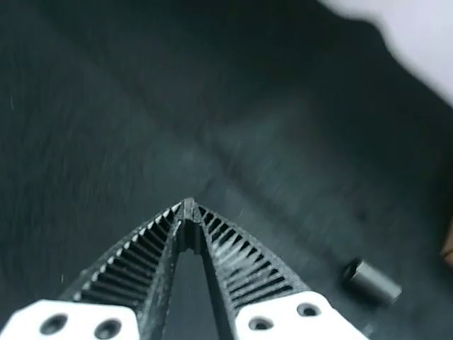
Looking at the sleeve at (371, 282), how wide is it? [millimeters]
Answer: About 20 millimeters across.
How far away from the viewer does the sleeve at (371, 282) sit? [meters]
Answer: About 0.222 meters from the camera.
